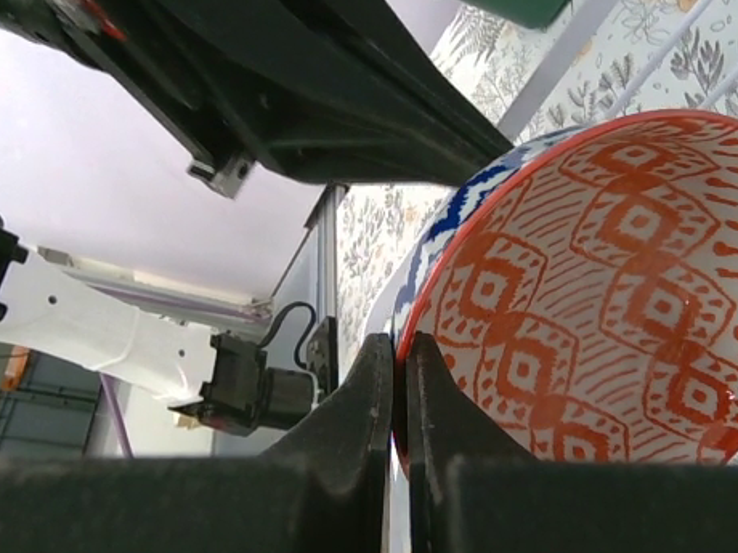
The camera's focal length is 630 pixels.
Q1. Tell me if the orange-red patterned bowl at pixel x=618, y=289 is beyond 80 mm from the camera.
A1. Yes.

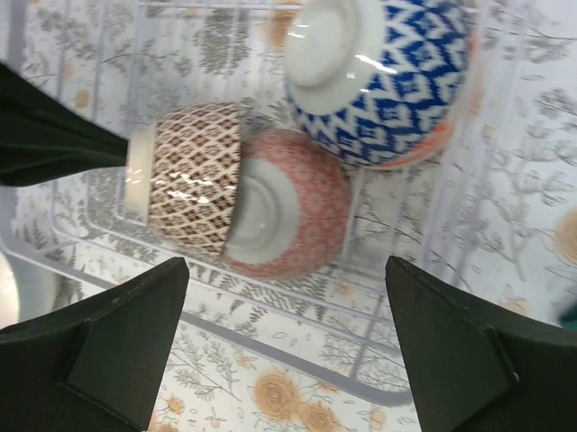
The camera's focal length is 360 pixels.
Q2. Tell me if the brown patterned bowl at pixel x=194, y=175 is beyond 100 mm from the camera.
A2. Yes.

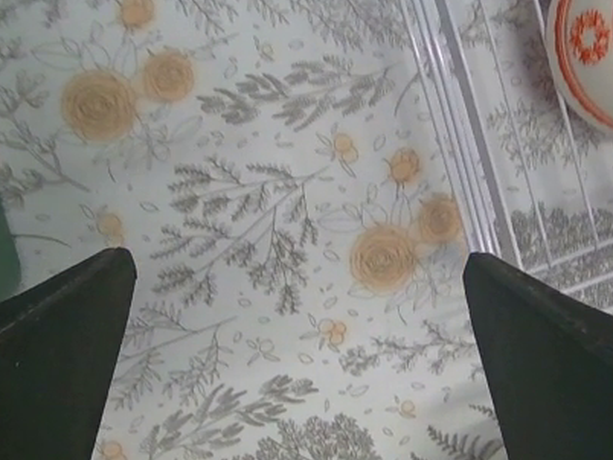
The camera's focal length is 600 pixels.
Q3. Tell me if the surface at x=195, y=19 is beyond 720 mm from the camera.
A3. No.

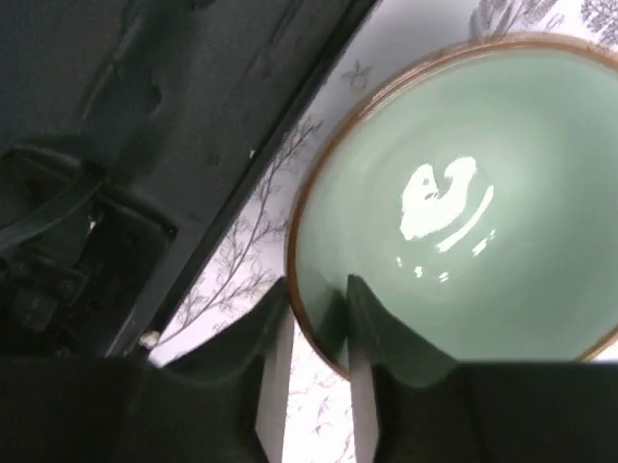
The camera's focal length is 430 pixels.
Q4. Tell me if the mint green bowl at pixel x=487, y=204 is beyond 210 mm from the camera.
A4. No.

